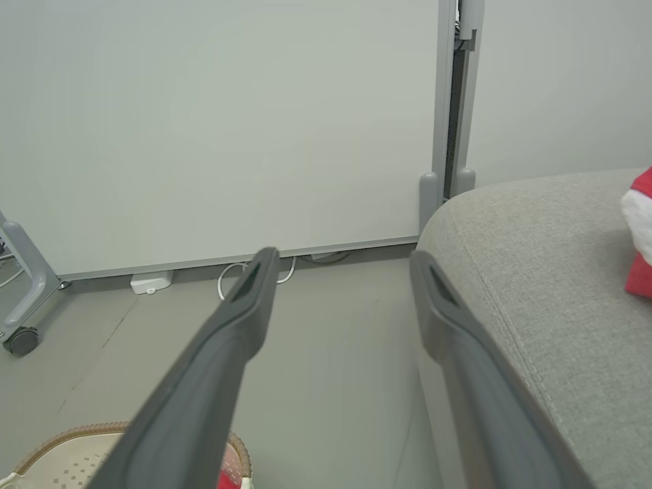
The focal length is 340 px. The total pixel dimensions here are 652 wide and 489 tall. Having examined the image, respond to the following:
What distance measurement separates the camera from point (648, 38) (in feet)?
1.749

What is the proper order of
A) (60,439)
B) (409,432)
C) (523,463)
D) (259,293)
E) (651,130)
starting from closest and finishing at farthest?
(523,463) → (259,293) → (60,439) → (409,432) → (651,130)

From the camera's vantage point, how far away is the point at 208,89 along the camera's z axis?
0.612 metres

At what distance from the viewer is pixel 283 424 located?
21.63 inches

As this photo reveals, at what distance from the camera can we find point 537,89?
59.6 cm

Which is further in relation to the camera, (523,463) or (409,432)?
(409,432)

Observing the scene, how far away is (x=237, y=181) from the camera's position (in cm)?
71.5

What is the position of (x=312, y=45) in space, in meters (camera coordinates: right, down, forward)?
(-0.023, -0.343, 0.567)

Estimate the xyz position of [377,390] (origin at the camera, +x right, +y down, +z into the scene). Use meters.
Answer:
(0.089, 0.253, 0.575)

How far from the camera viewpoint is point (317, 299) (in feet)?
2.554

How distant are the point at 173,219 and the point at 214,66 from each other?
0.347 metres

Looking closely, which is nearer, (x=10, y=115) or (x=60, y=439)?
(x=60, y=439)

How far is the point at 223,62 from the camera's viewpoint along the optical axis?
58.5 centimetres

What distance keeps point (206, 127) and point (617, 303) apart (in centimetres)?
67.1

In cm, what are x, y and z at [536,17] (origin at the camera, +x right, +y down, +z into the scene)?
(36.2, -39.1, 53.0)

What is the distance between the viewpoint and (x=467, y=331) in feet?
0.233

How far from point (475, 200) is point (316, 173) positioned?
1.261ft

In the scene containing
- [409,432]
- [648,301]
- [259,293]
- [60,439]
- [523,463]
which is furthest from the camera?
[409,432]

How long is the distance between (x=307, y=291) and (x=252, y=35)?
1.751 ft

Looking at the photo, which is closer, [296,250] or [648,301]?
[648,301]

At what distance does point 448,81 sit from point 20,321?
104.6 centimetres

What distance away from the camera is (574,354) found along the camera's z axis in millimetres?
201

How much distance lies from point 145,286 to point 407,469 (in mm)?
749
